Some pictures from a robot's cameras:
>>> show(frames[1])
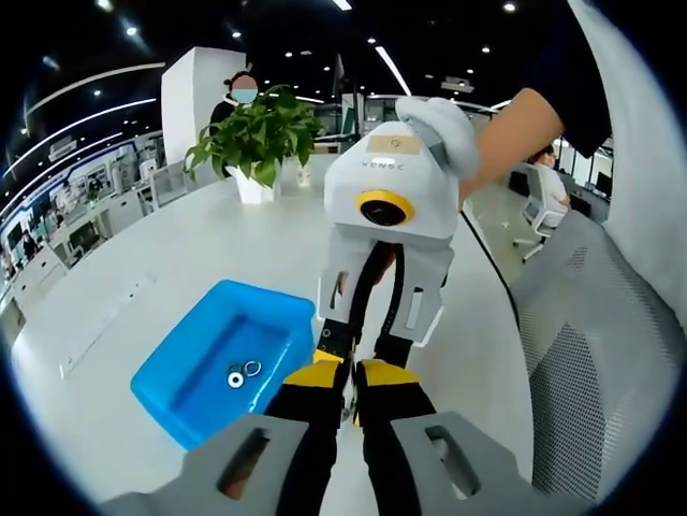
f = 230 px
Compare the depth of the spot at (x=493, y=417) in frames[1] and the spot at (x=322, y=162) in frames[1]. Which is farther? The spot at (x=322, y=162) in frames[1].
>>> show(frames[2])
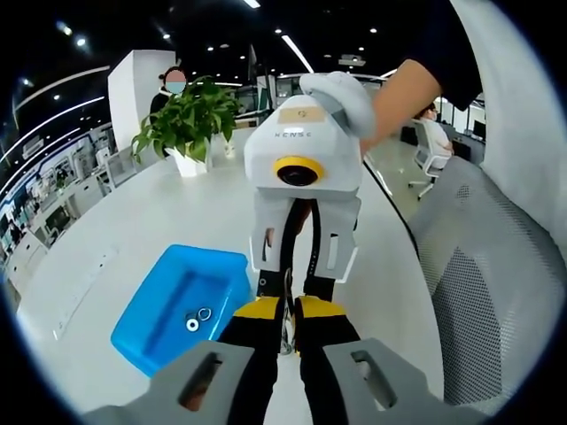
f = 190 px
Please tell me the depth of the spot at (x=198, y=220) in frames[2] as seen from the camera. Around 14.2 in.
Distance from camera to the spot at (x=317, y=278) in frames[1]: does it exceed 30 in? No.
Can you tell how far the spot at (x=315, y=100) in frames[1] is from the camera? Around 177.5 in.
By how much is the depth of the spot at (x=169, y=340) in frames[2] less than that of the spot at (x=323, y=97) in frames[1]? 168.0 in.
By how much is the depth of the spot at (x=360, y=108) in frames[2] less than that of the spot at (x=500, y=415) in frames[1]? 1.8 in.
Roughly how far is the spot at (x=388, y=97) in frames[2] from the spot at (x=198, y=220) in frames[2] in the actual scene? Around 15.4 in.
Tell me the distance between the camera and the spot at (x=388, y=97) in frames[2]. Around 6.4 in.
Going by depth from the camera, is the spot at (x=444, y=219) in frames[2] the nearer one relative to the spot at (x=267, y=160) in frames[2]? No.
